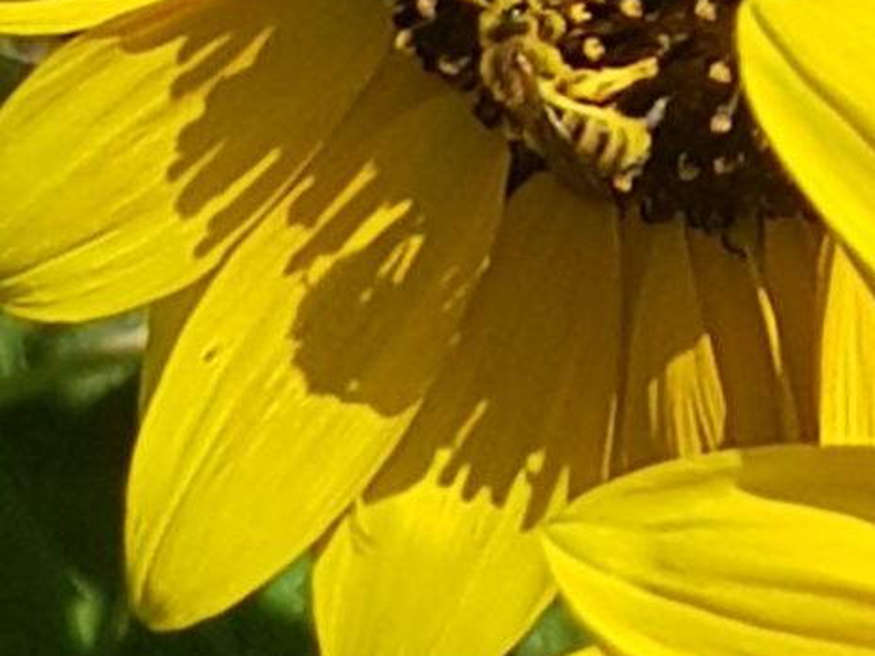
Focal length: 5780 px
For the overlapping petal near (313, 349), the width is 1.5 centimetres.
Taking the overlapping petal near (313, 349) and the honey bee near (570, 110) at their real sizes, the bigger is the overlapping petal.
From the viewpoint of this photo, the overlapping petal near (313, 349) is 35.5 centimetres away.
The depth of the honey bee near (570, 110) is 33.3 centimetres.
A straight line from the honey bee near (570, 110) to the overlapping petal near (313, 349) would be 3.1 centimetres long.
